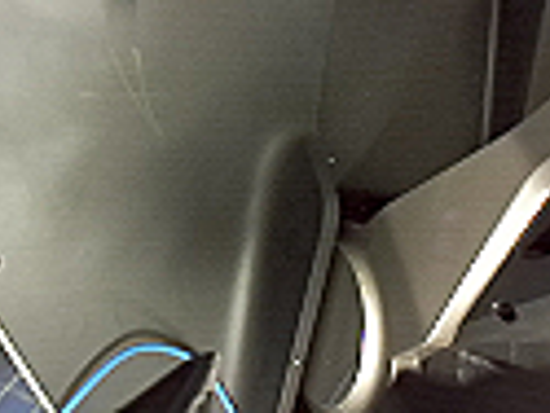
Q1. What's the depth of point (x=261, y=112) in this frame (cm)?
A1. Point (x=261, y=112) sits about 27.0 centimeters away.

Q2. Tell me the distance from the viewpoint to point (x=81, y=213). Give it in cm.
A2. 22.6 centimeters.

Q3. How far into the scene is point (x=63, y=41), counting from the camera (cm)?
A3. 21.4 centimeters, roughly.

